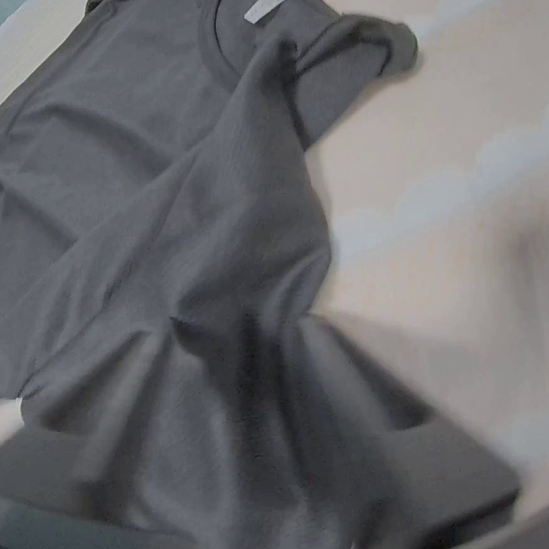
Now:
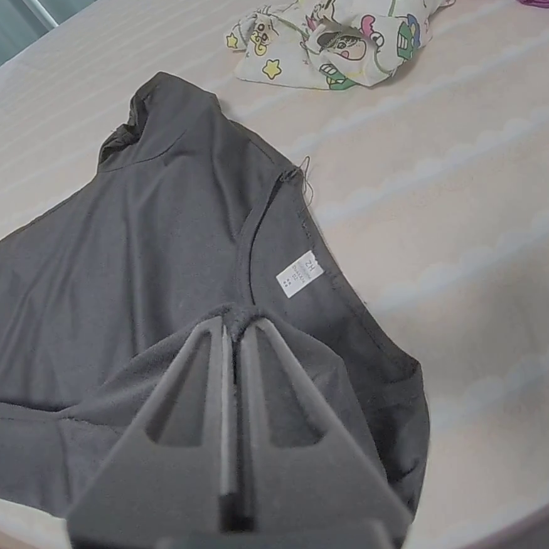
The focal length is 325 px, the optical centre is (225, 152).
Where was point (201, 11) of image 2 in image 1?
out of view
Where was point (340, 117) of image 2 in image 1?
out of view
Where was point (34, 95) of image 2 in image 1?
[28, 25]
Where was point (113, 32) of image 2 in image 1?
out of view
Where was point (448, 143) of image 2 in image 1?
out of view
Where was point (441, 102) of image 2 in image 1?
out of view
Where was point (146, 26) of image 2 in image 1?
out of view
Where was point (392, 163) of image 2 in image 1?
out of view
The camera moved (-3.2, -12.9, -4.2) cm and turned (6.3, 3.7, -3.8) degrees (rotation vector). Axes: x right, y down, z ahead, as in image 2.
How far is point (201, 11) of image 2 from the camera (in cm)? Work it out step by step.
Same point in image 1: out of view, so can't triangulate
Depth ~ 59.9 cm
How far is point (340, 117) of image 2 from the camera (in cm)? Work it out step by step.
Same point in image 1: out of view, so can't triangulate
Depth ~ 29.3 cm
